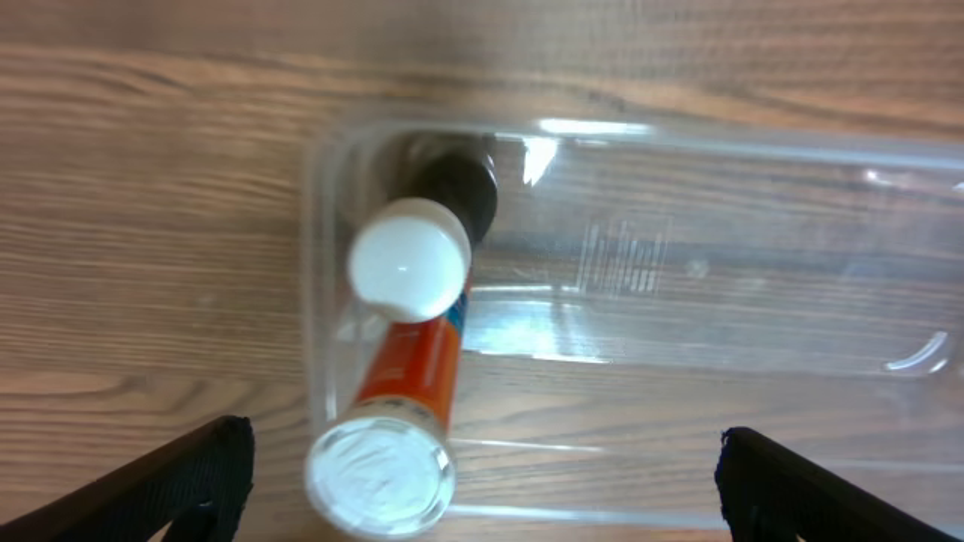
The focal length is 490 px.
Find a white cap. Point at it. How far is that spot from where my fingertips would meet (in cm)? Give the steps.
Where the fingertips would meet: pixel (479, 445), depth ≈ 9.5 cm
White cap: pixel (410, 258), depth ≈ 12.0 cm
Ahead = object depth − fingertip depth = 12.0 − 9.5 = 2.5 cm
Right of the fingertips ≈ -1.7 cm
Down from the fingertips ≈ -3.7 cm
Straight-line distance = √(ahead² + right² + down²) = √(2.5² + (-1.7)² + (-3.7)²) = 4.8 cm
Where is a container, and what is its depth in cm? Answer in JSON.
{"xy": [717, 264], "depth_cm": 24.4}
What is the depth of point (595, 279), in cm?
24.5
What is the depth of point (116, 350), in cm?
25.3
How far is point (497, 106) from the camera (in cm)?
21.8
